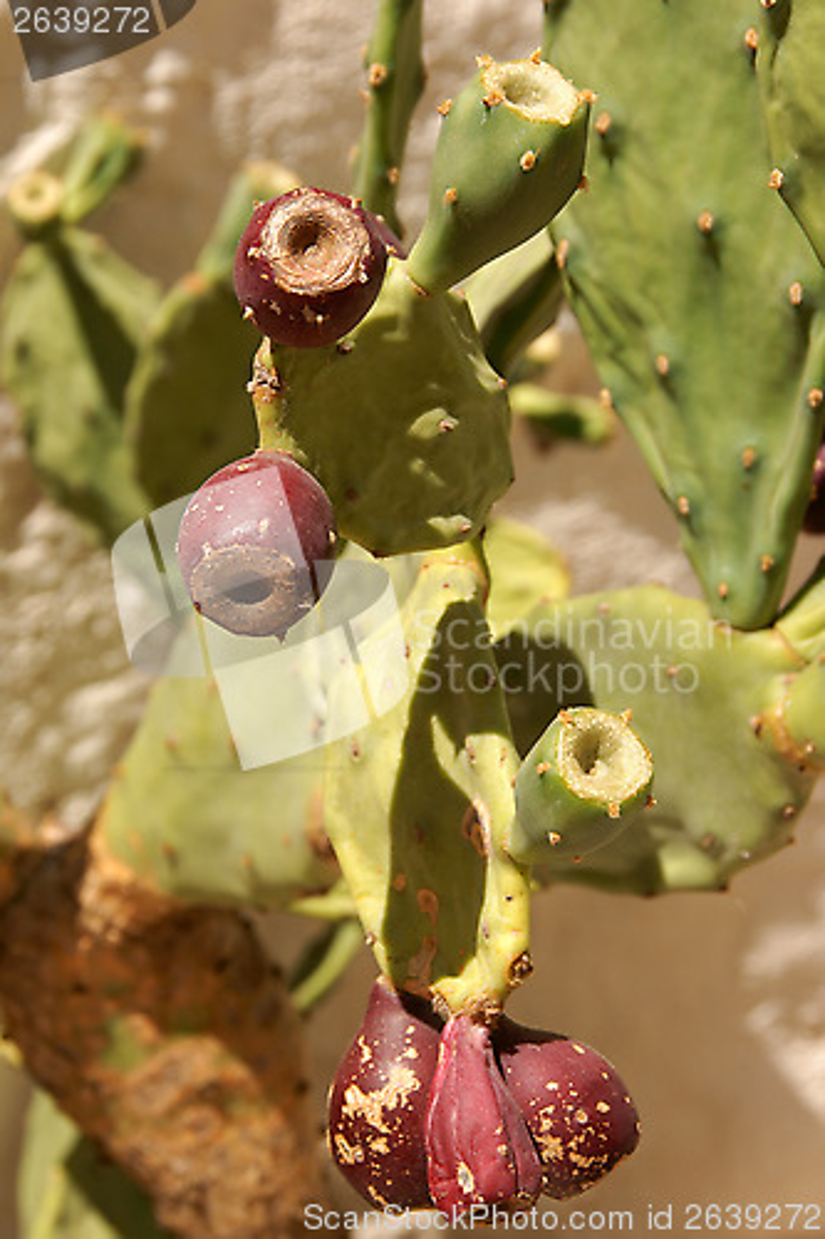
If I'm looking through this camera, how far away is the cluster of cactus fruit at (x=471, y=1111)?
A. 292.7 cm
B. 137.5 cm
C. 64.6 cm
C. 64.6 cm
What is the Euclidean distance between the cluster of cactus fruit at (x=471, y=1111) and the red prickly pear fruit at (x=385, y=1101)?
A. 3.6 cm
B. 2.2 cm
A. 3.6 cm
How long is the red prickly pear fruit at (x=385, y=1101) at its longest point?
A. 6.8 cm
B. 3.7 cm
A. 6.8 cm
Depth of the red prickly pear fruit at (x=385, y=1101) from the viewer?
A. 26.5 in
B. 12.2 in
A. 26.5 in
